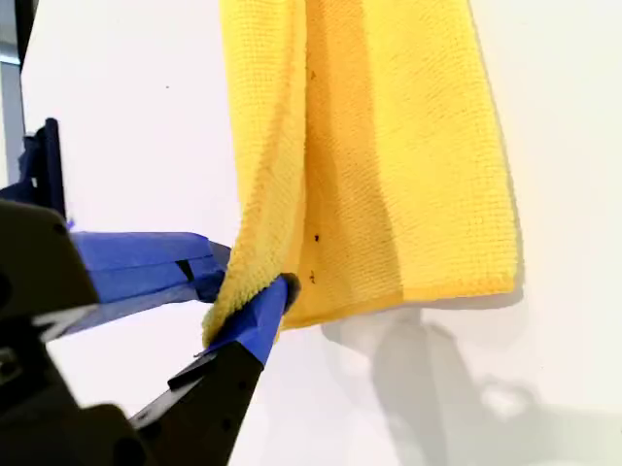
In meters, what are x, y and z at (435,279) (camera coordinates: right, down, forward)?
(0.039, 0.015, 0.142)

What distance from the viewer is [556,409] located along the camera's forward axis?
137 millimetres

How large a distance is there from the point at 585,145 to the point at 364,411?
132mm

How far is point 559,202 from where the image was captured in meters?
0.136

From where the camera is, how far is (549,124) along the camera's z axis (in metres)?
0.138

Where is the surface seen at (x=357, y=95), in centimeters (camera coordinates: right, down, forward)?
(1.6, -5.1, 16.5)

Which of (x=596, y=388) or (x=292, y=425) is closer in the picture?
(x=596, y=388)

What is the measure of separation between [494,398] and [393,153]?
0.091 metres

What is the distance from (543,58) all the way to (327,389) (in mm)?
157

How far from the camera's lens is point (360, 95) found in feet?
0.540

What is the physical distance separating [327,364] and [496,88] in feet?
0.436

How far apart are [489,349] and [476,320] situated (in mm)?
10

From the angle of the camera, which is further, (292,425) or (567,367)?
(292,425)

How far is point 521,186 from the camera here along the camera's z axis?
0.472 ft

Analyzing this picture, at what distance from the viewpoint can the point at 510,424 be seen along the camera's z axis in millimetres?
147

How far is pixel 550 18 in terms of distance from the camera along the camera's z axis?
0.445 ft

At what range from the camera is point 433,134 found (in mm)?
148

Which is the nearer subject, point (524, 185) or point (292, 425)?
point (524, 185)

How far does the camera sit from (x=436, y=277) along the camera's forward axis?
5.57 inches

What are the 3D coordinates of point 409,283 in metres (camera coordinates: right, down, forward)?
(0.032, 0.018, 0.149)

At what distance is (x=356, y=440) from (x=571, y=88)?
15.9 cm
